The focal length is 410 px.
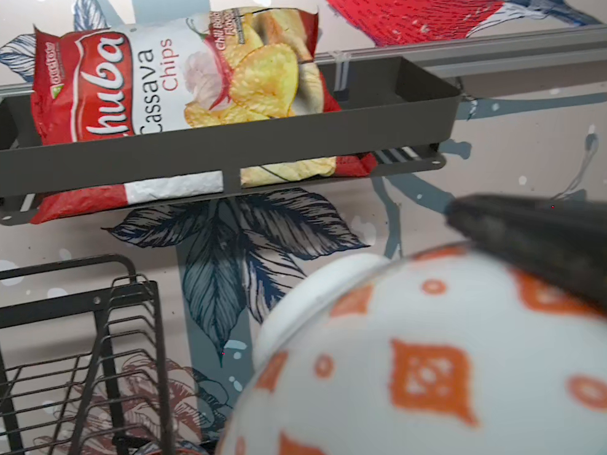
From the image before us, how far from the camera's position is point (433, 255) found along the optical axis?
0.08m

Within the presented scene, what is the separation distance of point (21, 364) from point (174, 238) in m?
0.25

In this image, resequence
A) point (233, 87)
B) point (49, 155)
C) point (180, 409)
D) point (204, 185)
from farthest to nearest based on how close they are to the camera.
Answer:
1. point (180, 409)
2. point (233, 87)
3. point (204, 185)
4. point (49, 155)

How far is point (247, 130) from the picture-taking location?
0.32 m

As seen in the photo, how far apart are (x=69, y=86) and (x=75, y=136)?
0.05 m

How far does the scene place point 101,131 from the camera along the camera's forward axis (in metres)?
0.32

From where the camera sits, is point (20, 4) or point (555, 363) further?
point (20, 4)

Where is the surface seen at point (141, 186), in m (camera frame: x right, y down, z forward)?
(-0.131, -0.031, 0.317)

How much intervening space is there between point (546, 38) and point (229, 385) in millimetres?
527

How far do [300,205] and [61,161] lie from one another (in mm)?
304

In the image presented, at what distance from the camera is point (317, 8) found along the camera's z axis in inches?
19.53

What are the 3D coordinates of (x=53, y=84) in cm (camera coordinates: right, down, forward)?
(-22.3, -12.0, 34.2)

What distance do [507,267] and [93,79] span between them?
1.199ft

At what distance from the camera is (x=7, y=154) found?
0.27 metres

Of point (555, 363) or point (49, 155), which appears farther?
point (49, 155)

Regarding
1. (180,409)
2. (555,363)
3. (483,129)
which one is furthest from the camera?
(483,129)

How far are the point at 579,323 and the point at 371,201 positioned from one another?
507mm

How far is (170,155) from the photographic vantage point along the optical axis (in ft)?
1.03

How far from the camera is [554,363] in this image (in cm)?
5.5

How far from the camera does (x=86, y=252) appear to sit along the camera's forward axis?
465 mm

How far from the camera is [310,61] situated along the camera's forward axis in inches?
14.88

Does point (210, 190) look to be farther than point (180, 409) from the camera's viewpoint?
No

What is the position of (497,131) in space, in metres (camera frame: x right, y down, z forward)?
(0.235, -0.111, 0.586)
